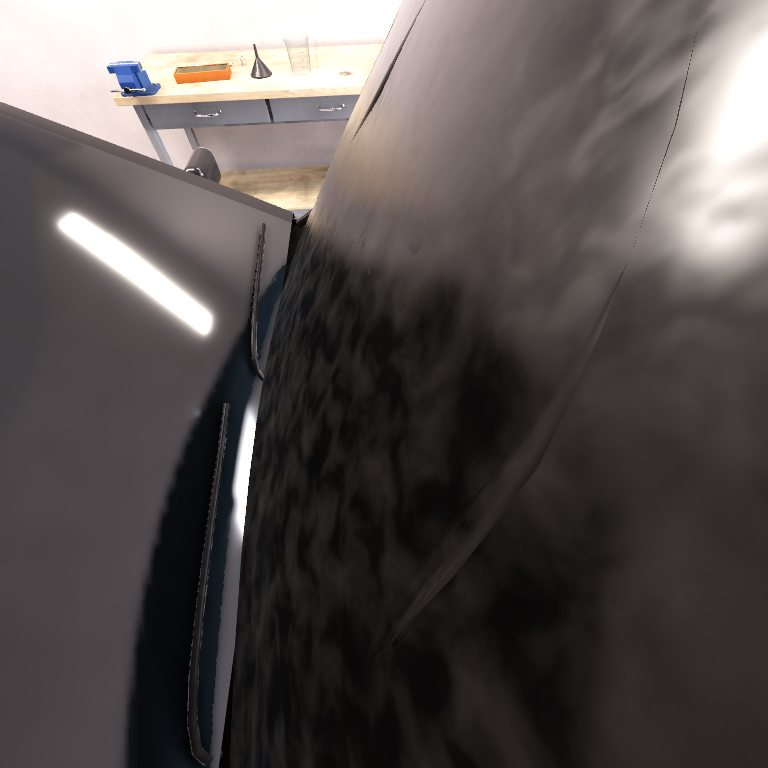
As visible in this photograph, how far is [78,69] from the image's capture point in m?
2.198

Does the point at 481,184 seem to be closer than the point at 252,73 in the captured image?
Yes

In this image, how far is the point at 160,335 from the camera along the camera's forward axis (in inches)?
28.11

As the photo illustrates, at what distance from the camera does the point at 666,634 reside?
9.9 centimetres

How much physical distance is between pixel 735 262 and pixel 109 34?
327.4 centimetres

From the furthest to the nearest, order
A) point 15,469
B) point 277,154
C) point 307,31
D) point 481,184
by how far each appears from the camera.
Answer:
point 277,154
point 307,31
point 15,469
point 481,184

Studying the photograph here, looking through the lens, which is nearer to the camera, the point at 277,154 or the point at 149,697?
the point at 149,697

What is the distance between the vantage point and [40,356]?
58.3 centimetres

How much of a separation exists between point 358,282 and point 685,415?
301 mm

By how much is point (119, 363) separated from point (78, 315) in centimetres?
11.4

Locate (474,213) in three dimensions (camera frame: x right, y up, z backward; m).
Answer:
(0.052, 0.099, -0.208)

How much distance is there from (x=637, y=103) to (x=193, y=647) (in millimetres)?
696

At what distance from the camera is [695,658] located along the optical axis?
9.3 centimetres

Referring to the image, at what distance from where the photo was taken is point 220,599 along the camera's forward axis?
1.837 ft

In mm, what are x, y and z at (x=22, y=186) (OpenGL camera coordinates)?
(-712, 389, -708)

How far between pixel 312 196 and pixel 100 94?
4.771 feet

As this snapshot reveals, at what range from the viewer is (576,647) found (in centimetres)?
11.9

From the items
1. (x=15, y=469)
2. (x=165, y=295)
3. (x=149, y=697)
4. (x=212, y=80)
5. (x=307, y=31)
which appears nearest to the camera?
(x=149, y=697)

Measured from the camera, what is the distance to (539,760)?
12.5cm

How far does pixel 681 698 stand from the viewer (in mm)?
94

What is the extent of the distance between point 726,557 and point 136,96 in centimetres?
263.4

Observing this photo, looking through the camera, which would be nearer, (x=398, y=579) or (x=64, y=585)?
(x=398, y=579)

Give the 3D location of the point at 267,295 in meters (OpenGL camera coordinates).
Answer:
(-0.300, 0.228, -0.927)
